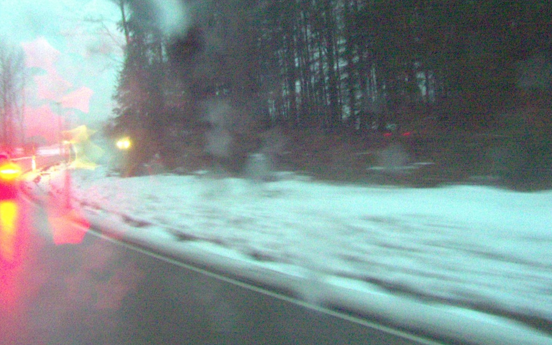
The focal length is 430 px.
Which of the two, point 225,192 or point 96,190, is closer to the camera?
point 225,192

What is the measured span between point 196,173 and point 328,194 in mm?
7703

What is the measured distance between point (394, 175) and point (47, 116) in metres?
8.86

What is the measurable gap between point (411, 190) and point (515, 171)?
6.09 feet

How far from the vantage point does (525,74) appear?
1073 centimetres

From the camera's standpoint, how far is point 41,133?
36.1 feet

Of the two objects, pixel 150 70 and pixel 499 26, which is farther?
pixel 150 70

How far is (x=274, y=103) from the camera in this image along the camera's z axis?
22.4 meters

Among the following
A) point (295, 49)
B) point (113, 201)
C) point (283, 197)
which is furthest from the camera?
point (295, 49)

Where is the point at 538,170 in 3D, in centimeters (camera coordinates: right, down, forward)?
(447, -5, 777)

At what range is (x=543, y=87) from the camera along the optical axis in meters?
11.3

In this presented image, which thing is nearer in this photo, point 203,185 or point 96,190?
point 203,185

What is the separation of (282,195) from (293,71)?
78.8 ft

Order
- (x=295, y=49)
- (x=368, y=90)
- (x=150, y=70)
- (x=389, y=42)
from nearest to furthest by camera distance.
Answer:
(x=389, y=42)
(x=368, y=90)
(x=150, y=70)
(x=295, y=49)

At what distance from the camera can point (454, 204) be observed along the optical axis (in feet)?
19.5

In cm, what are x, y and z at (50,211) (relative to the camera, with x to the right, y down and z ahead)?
(-593, 100, 1110)

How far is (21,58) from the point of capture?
170 feet

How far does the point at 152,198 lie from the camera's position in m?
10.8

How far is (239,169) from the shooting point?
12675mm

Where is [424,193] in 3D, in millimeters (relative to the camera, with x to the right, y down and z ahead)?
(2232, 292, 6769)

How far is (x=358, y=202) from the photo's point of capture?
682cm

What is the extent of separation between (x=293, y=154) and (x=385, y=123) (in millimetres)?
22612

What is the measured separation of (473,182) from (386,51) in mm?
18132
